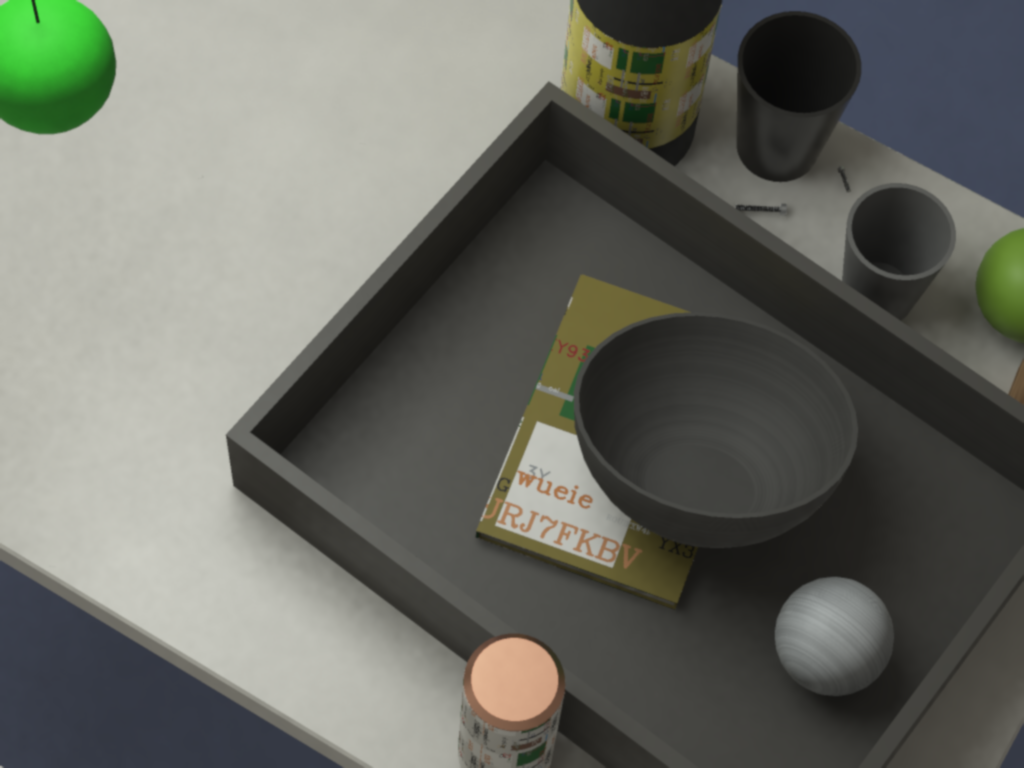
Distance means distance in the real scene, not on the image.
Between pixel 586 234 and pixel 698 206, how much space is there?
0.092 m

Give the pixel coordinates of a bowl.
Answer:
[712, 428]

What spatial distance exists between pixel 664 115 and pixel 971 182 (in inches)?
34.13

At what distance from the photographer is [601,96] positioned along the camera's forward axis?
5.000ft

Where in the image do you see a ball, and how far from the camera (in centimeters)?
(834, 636), 141.0 centimeters

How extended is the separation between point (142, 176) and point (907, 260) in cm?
47.6

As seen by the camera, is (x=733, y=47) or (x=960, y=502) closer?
(x=960, y=502)

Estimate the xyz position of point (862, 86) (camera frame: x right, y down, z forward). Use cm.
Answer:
(32.6, -27.7, 237.7)

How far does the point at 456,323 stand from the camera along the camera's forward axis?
5.097 feet

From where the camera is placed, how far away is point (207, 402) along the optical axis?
152.8cm

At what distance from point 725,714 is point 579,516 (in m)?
0.143

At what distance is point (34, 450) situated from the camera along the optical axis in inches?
59.44

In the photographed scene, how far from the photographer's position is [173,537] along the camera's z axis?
1.490 metres

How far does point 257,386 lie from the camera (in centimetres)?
153.3

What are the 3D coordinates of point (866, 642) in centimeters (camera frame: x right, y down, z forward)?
(19.6, 14.3, 141.3)

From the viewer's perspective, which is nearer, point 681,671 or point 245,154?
point 681,671

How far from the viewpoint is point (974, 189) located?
2.336 meters

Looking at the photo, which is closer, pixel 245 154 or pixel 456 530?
pixel 456 530

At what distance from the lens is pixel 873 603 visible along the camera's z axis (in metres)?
1.425
